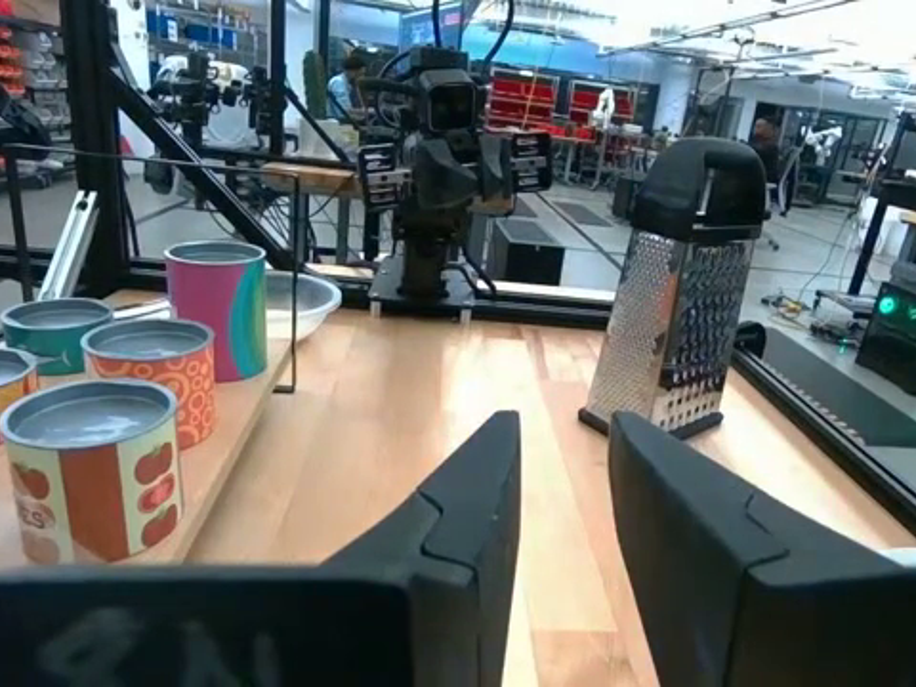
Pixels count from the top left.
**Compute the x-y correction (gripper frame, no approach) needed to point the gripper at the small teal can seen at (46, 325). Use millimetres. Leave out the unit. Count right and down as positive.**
[-327, 79]

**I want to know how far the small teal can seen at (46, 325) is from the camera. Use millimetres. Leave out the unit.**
417

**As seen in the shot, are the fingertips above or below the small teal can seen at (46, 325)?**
below

